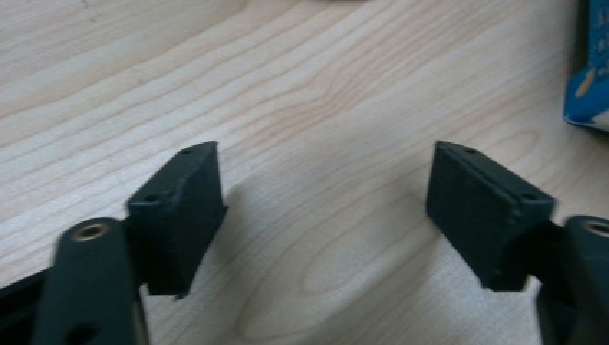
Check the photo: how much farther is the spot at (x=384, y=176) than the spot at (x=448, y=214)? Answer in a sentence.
The offset in depth of the spot at (x=384, y=176) relative to the spot at (x=448, y=214) is 2.9 centimeters.
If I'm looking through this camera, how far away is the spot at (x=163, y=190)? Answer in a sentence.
From the viewpoint of this photo, the spot at (x=163, y=190) is 6.7 centimeters away.
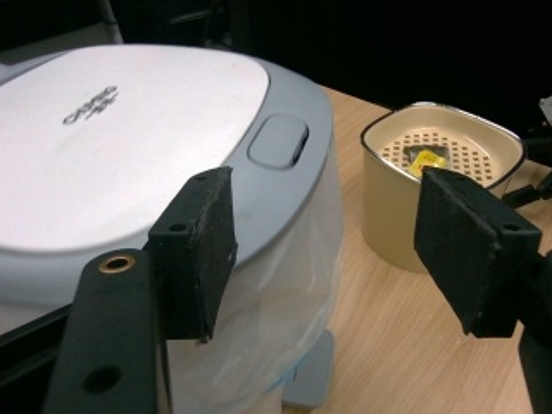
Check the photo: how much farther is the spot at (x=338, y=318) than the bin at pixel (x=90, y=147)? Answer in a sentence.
The offset in depth of the spot at (x=338, y=318) relative to the bin at pixel (x=90, y=147) is 21.1 centimeters.
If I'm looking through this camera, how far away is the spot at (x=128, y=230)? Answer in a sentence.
From the viewpoint of this photo, the spot at (x=128, y=230) is 12.2 centimeters away.
